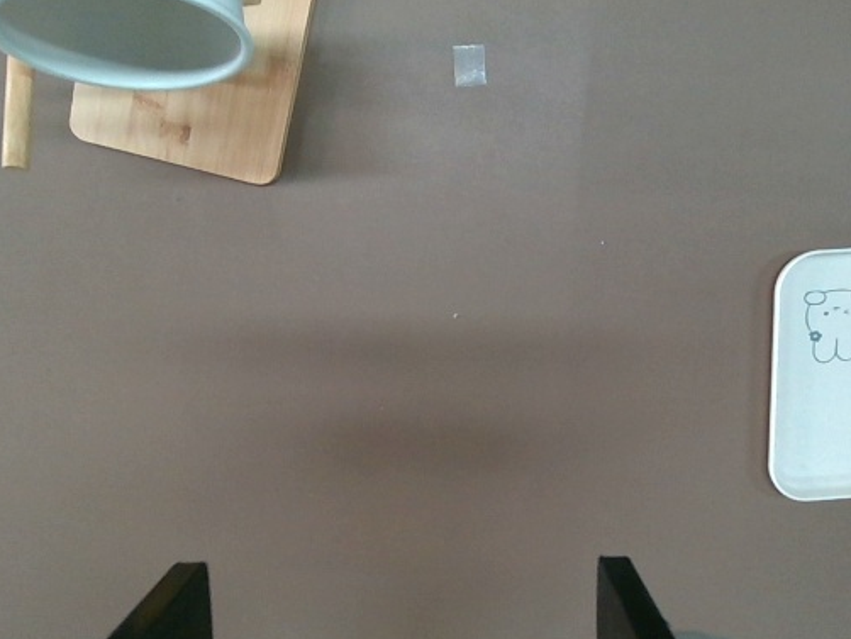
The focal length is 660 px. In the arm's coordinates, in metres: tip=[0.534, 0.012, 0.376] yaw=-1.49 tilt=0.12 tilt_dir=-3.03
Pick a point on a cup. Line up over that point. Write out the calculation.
Cup: at (99, 22)
Going straight down, the gripper lands at: (434, 304)
Error right in the image ≈ -0.131 m
Error up in the image ≈ 0.165 m
Image right, in the arm's axes = (cos(yaw), sin(yaw)) = (cos(-1.49), sin(-1.49)) = (0.081, -0.997)
Image up, in the arm's axes = (-sin(yaw), cos(yaw)) = (0.997, 0.081)
Move = error right * image right + error up * image up = -0.131 * (0.081, -0.997) + 0.165 * (0.997, 0.081) = (0.154, 0.144) m
Target = tip + move = (0.534, 0.012) + (0.154, 0.144) = (0.688, 0.156) m
Length of the move = sqrt(0.154^2 + 0.144^2) = 0.211 m
Lined up before moving (within 0.02 m)? 0.211 >= 0.02, so no
